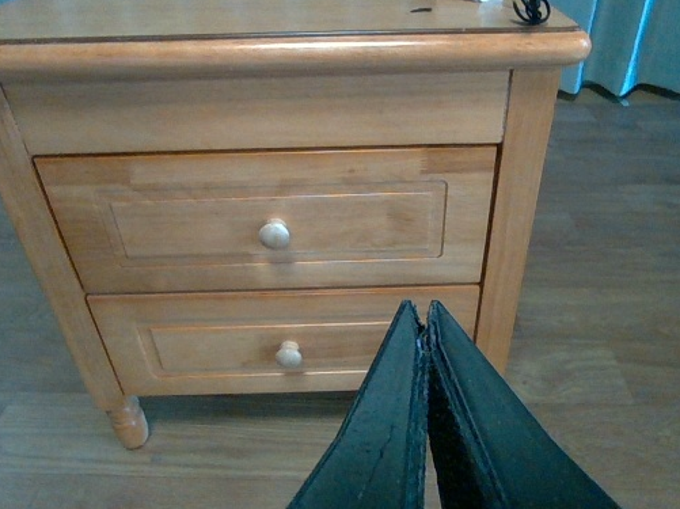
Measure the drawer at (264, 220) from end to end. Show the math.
Real size ≈ 36.8 cm
Endpoints: (59, 226), (488, 215)
Apparent size = √((488 − 59)² + (226 − 215)²) = 429 px
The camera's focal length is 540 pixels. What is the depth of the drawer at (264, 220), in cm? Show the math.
Depth = focal length × real size ÷ apparent size = 540 × 36.8 ÷ 429 = 46.3 cm
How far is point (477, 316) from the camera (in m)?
0.534
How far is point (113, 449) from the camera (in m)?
0.648
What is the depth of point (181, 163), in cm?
43.1
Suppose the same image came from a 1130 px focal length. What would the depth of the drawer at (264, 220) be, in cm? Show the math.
Depth = focal length × real size ÷ apparent size = 1130 × 36.8 ÷ 429 = 96.9 cm
